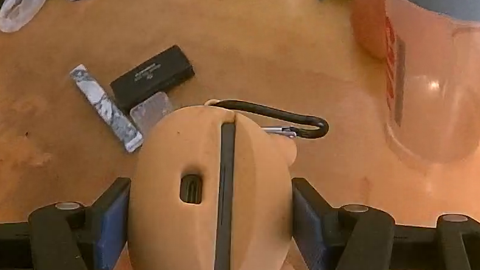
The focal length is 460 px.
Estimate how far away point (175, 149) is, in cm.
11.8
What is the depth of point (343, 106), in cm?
33.5
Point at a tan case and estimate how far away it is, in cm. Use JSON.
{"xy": [211, 210], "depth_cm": 10.8}
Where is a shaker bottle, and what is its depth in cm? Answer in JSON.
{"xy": [454, 20], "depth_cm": 17.3}
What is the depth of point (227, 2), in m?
0.45
